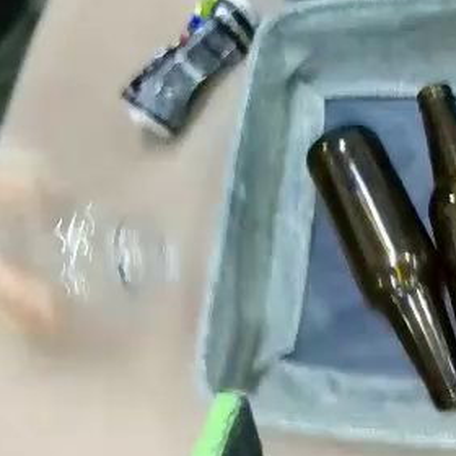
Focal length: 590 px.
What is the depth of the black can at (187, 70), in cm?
48.6
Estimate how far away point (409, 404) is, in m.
0.352
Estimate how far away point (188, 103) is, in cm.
50.2
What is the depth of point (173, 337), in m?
0.439
